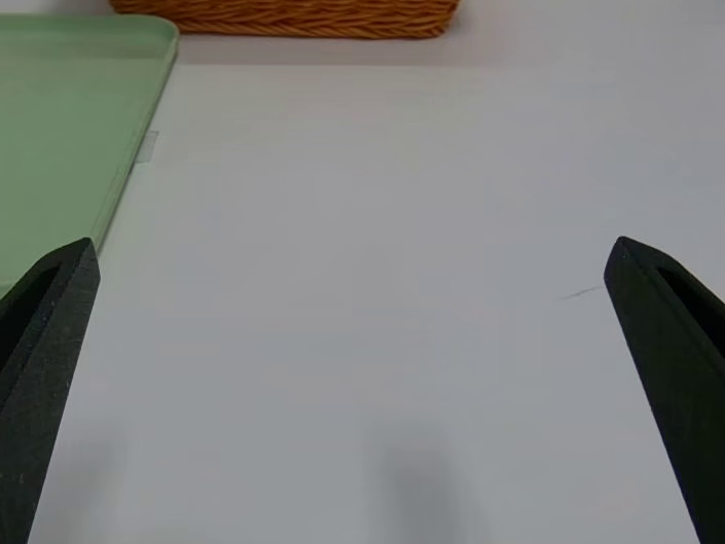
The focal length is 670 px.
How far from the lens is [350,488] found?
0.20 meters

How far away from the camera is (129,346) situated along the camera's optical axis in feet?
0.78

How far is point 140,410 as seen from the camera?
8.59 inches

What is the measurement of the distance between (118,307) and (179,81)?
0.625 feet

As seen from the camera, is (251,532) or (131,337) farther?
(131,337)

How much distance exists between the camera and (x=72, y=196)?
300 millimetres

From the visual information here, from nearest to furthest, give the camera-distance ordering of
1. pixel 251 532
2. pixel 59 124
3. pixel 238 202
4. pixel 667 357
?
pixel 667 357 < pixel 251 532 < pixel 238 202 < pixel 59 124

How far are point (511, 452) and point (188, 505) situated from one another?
103 millimetres

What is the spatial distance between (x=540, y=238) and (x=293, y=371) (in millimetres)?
131

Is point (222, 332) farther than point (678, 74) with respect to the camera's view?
No

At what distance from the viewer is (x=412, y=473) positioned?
0.688 feet

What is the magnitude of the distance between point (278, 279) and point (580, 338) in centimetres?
11.8

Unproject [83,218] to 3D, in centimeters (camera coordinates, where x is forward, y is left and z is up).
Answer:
(28.9, 12.5, 2.4)

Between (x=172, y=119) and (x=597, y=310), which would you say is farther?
(x=172, y=119)

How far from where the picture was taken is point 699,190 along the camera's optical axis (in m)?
0.34

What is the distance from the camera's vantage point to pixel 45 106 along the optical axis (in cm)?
36.0

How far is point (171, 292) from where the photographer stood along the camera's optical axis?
0.26 meters

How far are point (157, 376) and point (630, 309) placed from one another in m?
0.17

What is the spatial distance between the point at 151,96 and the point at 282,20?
115mm

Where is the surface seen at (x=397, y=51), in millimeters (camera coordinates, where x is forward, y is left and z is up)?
(438, -21, 142)

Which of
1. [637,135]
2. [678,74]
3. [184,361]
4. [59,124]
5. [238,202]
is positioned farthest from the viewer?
[678,74]

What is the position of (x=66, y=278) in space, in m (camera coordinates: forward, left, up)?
(0.101, 0.047, -0.001)

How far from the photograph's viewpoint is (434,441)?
21.9 cm
